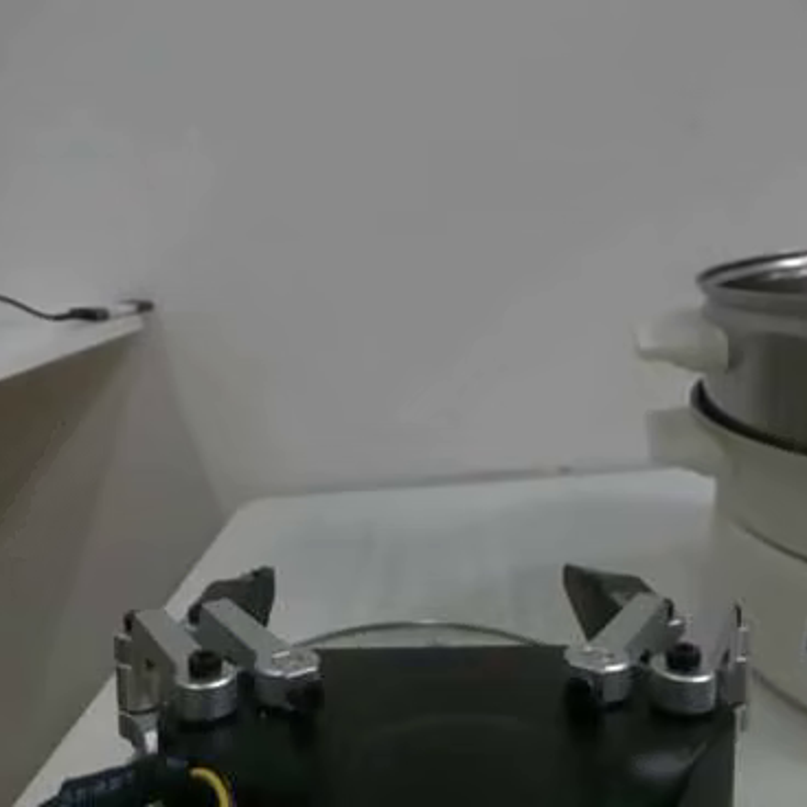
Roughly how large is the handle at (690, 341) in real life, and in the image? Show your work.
True span ≈ 4.5 cm
Edges: (637, 341), (726, 341)
Span in pixels = 726 − 637 = 89 px
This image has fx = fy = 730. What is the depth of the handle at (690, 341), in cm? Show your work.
Depth = focal length × true span / span in pixels = 730 × 4.5 / 89 = 36.9 cm
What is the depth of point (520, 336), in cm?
71.9
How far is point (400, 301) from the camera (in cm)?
72.5
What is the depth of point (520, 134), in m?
0.672
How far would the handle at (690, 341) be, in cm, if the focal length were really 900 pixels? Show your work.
Depth = focal length × true span / span in pixels = 900 × 4.5 / 89 = 45.5 cm
